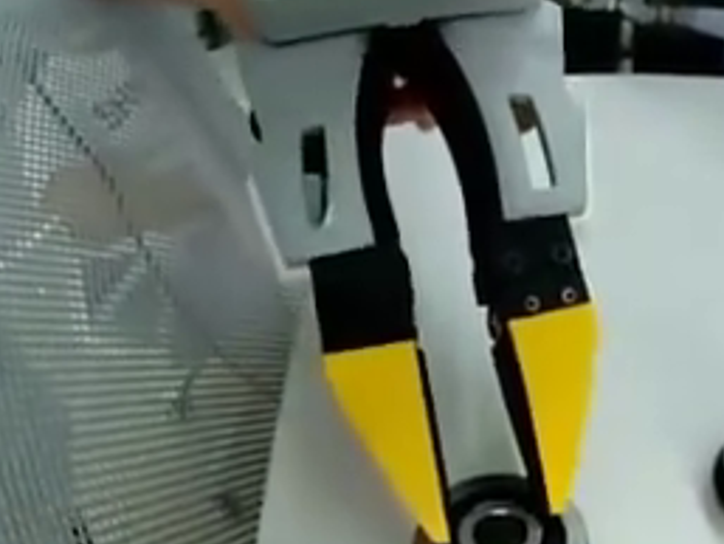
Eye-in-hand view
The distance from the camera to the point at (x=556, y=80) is 0.140m.
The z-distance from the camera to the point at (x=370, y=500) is 0.165m.
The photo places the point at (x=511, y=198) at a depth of 0.133m.
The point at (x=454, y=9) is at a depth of 0.137m.
